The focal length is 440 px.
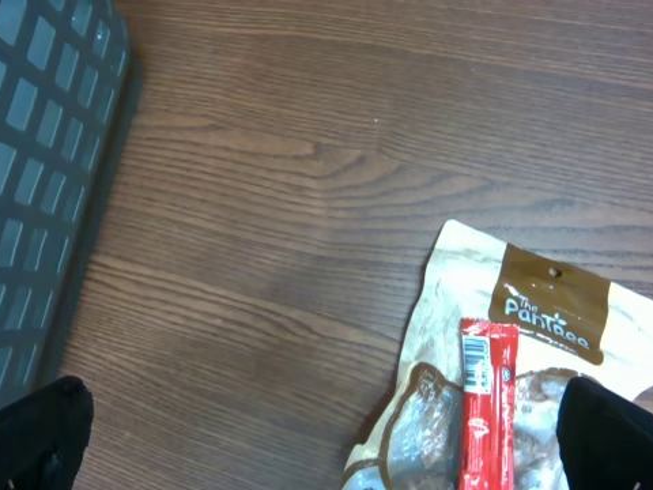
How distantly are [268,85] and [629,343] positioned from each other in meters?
0.310

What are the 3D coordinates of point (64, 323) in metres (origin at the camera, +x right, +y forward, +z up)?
(-0.194, 0.321, -0.058)

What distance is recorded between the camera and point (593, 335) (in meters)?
0.272

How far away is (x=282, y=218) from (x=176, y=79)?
0.153 meters

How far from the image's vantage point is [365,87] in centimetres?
34.1

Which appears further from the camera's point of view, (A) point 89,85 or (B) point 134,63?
(B) point 134,63

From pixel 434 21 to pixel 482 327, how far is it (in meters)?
0.238

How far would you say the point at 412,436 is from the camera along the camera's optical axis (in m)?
0.272

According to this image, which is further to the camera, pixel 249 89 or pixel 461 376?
pixel 249 89

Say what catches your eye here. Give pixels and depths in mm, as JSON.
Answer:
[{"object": "tan snack bag", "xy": [535, 320], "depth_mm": 272}, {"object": "red stick", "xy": [486, 407], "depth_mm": 252}]

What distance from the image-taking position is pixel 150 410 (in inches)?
12.29

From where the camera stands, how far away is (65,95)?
26.5 centimetres

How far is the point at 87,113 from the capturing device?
289mm

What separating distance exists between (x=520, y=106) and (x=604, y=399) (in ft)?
0.958

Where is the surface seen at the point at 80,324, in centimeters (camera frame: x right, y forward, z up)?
(-18.7, 33.1, -6.0)

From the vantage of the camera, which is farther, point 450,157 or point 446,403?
point 450,157

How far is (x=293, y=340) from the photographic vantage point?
1.017 ft

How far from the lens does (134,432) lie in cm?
31.1
